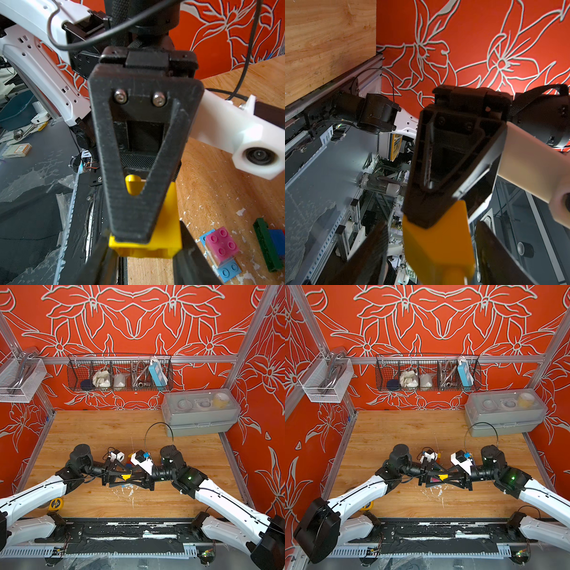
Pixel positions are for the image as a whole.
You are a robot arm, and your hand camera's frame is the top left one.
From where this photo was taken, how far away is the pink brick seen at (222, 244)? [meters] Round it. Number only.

0.23

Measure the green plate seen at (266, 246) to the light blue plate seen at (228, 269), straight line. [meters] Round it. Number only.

0.07

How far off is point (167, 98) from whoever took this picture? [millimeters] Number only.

86

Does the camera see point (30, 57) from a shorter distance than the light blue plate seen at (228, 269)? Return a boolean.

false

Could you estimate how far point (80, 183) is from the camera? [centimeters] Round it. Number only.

45

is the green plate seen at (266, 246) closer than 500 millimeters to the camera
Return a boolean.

true

